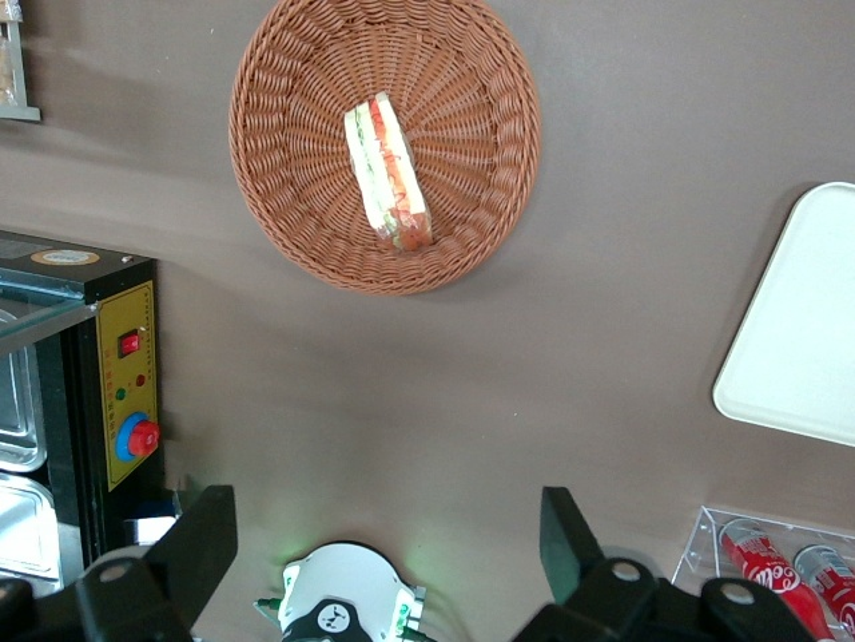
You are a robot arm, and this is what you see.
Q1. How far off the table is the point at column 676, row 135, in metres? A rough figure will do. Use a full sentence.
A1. Measured up from the table, the point at column 676, row 135 is at 0.00 meters.

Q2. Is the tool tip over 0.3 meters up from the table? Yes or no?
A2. yes

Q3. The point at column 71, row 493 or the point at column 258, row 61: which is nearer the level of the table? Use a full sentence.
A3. Of the point at column 71, row 493 and the point at column 258, row 61, the point at column 258, row 61 is lower.

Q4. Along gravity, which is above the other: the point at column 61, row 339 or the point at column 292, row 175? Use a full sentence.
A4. The one that's higher is the point at column 61, row 339.

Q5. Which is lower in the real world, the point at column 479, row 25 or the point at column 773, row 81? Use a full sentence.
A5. The one that's lower is the point at column 773, row 81.

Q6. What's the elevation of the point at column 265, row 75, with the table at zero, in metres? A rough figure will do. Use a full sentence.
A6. The point at column 265, row 75 is 0.04 meters above the table.

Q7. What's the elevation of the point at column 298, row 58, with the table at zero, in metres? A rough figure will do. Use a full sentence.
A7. Measured up from the table, the point at column 298, row 58 is at 0.02 meters.

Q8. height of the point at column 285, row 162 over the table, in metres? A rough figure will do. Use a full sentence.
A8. The point at column 285, row 162 is 0.02 meters above the table.

